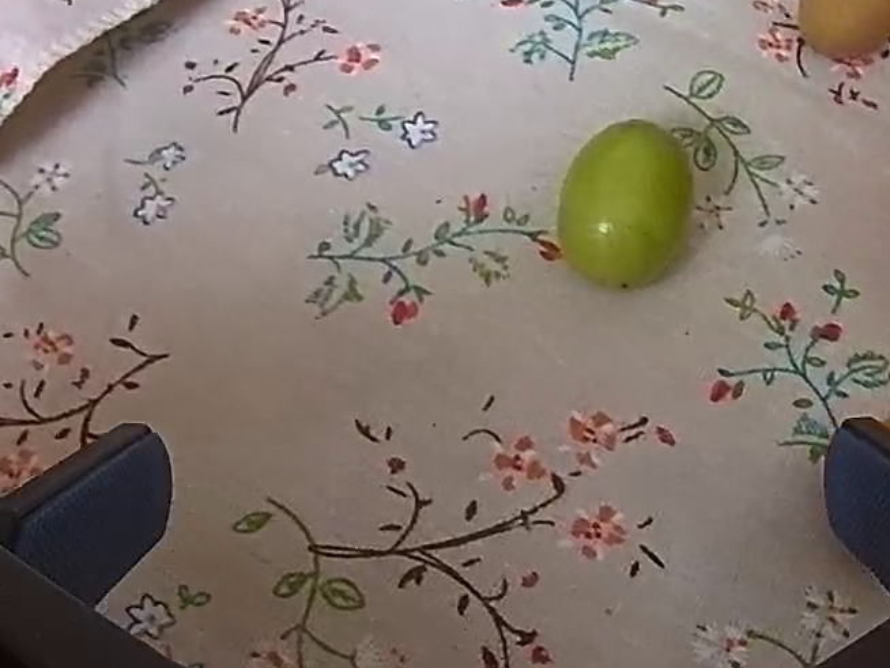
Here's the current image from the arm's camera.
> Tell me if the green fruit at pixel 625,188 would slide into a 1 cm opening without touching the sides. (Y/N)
N
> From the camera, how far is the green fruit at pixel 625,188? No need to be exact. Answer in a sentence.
Seen from the camera, the green fruit at pixel 625,188 lies at a depth of 20 cm.
